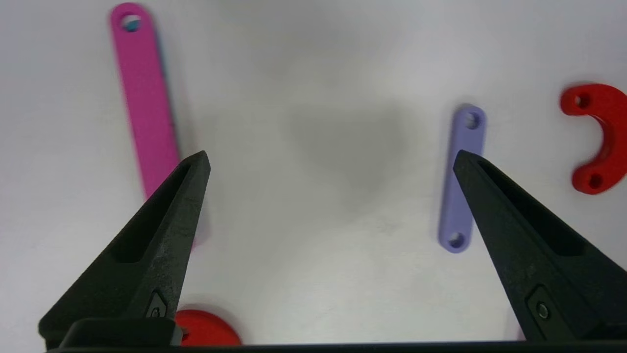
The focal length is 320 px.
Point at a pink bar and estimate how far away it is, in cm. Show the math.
Location: (144, 87)
Endpoints: (126, 102), (167, 93)
Size in pixels = sqrt((167 - 126)**2 + (102 - 93)**2) = 42 px
Actual size ~ 2.1 cm
Depth = focal length * actual size / size in pixels = 320 * 2.1 / 42 = 16.0 cm
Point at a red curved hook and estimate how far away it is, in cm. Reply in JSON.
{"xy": [597, 101], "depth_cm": 19.3}
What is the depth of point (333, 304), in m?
0.193
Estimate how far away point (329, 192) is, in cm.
18.6
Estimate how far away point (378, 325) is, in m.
0.198
